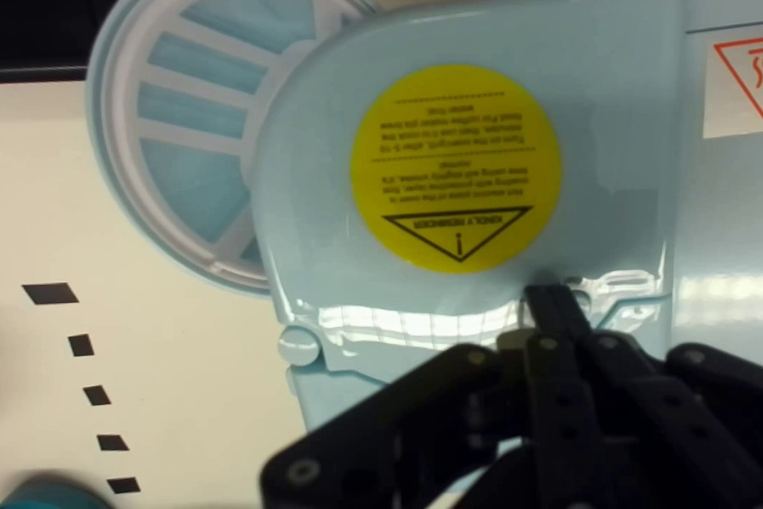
Prompt: Edge to edge, how wide is the yellow round sticker in centimeters? Round it. Return JSON.
Response: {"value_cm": 7}

Prompt: Would the round nub make it through a 4 cm-wide passage? Return JSON.
Response: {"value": true}

Prompt: From this vantage point, how far off is the round filter holder in centimeters? Round it. Return JSON.
Response: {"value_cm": 19}

